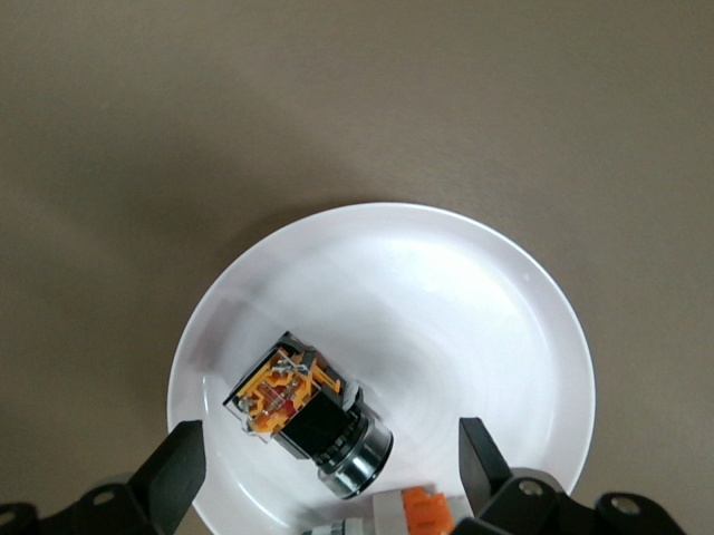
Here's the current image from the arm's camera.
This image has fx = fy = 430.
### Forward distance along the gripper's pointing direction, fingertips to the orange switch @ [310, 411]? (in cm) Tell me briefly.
Close to 0.8 centimetres.

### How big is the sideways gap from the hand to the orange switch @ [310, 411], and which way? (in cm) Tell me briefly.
From here, 0.9 centimetres left.

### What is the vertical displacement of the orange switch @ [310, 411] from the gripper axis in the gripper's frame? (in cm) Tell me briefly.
Moving 0.2 centimetres up aligns it.

